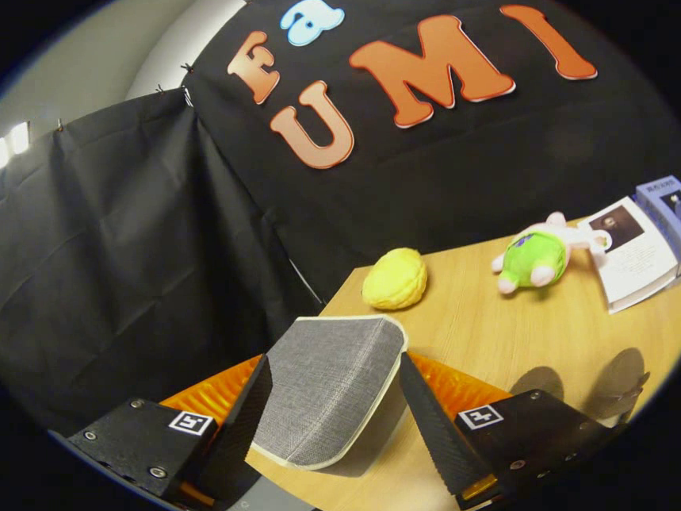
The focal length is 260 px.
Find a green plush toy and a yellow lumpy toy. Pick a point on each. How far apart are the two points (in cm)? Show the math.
Green plush toy: pixel (537, 259), depth ≈ 33.2 cm
Yellow lumpy toy: pixel (395, 278), depth ≈ 55.6 cm
Offset in the image plane ≈ 20.5 cm
Depth offset = 55.6 - 33.2 = 22.4 cm
Distance = √(offset in the image plane² + depth offset²) = √(20.5² + 22.4²) = 30.4 cm
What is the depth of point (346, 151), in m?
0.803
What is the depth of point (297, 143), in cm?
88.8
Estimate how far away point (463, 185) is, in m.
0.650
